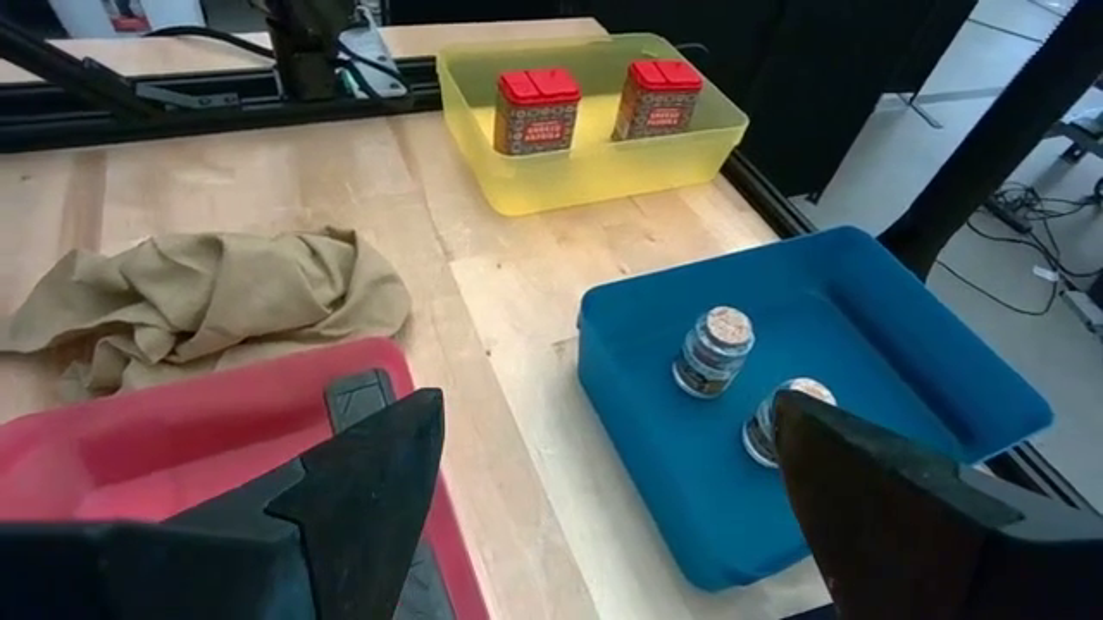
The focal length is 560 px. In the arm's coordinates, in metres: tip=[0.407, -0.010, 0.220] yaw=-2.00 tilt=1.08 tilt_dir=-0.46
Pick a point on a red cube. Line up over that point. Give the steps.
Red cube: pixel (538, 92)
Where the gripper would land: below the picture
Error right in the picture: about -0.016 m
Error up in the picture: about 0.385 m
Picture right, in the arm's axes = (cos(yaw), sin(yaw)) = (cos(-2.00), sin(-2.00)) = (-0.416, -0.909)
Picture up, in the arm's axes = (-sin(yaw), cos(yaw)) = (0.909, -0.416)
Move = error right * picture right + error up * picture up = -0.016 * (-0.416, -0.909) + 0.385 * (0.909, -0.416) = (0.357, -0.146) m
Goal = tip + move = (0.407, -0.010) + (0.357, -0.146) = (0.764, -0.156) m
Length of the move = sqrt(0.357^2 + (-0.146)^2) = 0.386 m
Lined up to begin with (within 0.02 m)? 0.386 >= 0.02, so no
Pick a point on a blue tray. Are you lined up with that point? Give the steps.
Blue tray: pixel (855, 329)
Where the gripper would land: below the picture
Error right in the picture: about 0.252 m
Error up in the picture: about 0.231 m
Picture right, in the arm's axes = (cos(yaw), sin(yaw)) = (cos(-2.00), sin(-2.00)) = (-0.416, -0.909)
Picture up, in the arm's axes = (-sin(yaw), cos(yaw)) = (0.909, -0.416)
Move = error right * picture right + error up * picture up = 0.252 * (-0.416, -0.909) + 0.231 * (0.909, -0.416) = (0.105, -0.325) m
Goal = tip + move = (0.407, -0.010) + (0.105, -0.325) = (0.512, -0.335) m
Length of the move = sqrt(0.105^2 + (-0.325)^2) = 0.342 m
Lined up (within 0.02 m)? 0.342 >= 0.02, so no
